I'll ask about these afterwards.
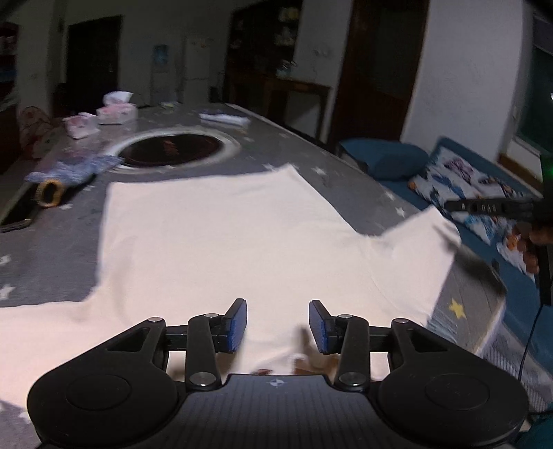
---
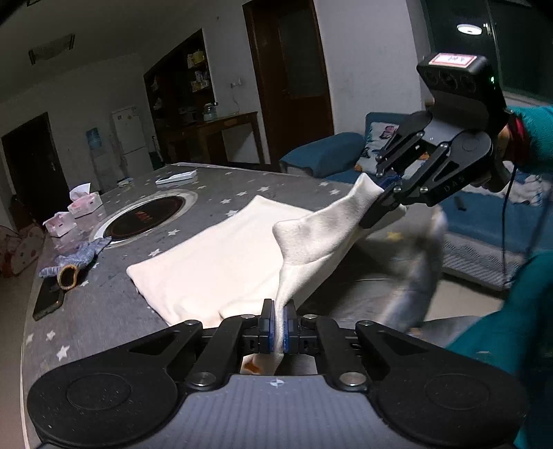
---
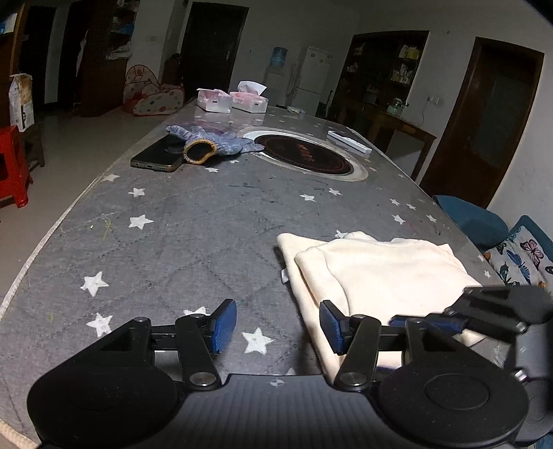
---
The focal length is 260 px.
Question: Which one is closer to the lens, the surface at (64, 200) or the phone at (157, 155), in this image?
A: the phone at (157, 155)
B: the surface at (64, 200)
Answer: A: the phone at (157, 155)

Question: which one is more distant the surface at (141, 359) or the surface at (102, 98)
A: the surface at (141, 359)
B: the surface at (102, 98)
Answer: B: the surface at (102, 98)

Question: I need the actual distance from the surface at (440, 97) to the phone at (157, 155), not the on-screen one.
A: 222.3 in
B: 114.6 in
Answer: B: 114.6 in

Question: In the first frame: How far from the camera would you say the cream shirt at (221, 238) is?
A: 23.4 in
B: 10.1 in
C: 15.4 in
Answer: B: 10.1 in

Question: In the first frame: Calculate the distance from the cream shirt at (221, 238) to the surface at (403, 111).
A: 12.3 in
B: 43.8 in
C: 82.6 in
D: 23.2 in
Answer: C: 82.6 in

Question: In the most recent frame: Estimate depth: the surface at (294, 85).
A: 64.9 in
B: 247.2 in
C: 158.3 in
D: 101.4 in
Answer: C: 158.3 in

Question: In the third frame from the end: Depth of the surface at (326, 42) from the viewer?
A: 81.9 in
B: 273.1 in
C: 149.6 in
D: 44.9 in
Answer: A: 81.9 in

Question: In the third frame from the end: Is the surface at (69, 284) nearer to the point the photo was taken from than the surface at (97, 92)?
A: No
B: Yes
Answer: B: Yes

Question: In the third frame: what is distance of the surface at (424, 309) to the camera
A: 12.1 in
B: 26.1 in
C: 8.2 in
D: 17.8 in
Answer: C: 8.2 in

